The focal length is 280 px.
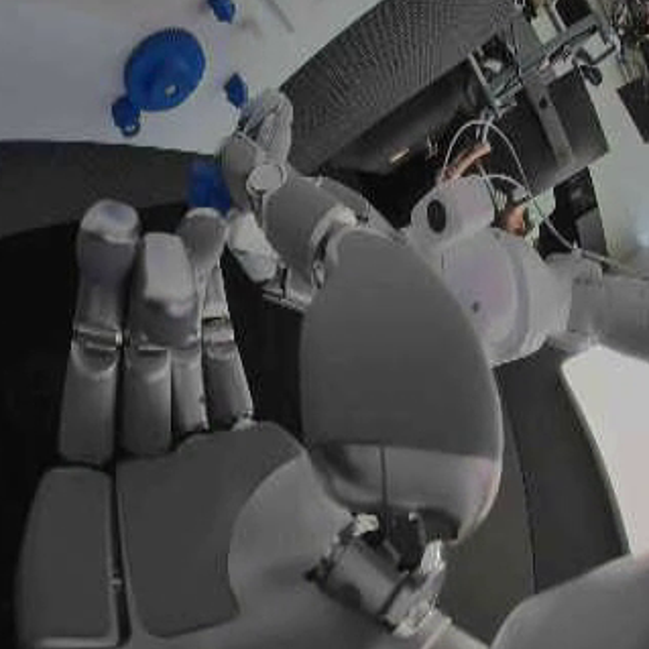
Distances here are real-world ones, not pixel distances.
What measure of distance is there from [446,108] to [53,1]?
159.1 cm

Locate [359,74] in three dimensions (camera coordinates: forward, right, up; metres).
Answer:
(0.333, 0.066, 0.282)

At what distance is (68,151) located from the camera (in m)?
0.133

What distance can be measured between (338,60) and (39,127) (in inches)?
12.54

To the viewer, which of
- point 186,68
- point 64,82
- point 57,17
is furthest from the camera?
point 186,68

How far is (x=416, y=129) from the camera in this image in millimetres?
1264

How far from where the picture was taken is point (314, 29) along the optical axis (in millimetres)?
193

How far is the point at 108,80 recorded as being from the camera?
4.33 inches

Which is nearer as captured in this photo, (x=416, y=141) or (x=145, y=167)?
(x=145, y=167)

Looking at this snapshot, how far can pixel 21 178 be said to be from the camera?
11.1 cm

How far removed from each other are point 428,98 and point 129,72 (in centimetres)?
146.9

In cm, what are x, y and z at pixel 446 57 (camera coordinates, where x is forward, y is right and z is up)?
(42.9, 27.4, 40.2)

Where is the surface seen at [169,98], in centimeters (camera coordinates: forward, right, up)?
(14.3, -10.4, 12.7)

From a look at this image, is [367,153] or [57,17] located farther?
[367,153]

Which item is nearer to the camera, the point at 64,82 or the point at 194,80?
the point at 64,82

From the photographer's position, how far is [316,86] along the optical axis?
306 mm

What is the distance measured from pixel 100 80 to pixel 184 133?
0.411 ft

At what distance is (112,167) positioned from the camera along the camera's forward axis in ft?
0.640

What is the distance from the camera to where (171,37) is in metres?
0.110

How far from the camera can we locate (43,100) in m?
0.082

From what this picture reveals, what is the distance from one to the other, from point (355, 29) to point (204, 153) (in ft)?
0.711

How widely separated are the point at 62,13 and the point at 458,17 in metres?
0.489

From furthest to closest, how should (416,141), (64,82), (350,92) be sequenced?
(416,141) > (350,92) > (64,82)
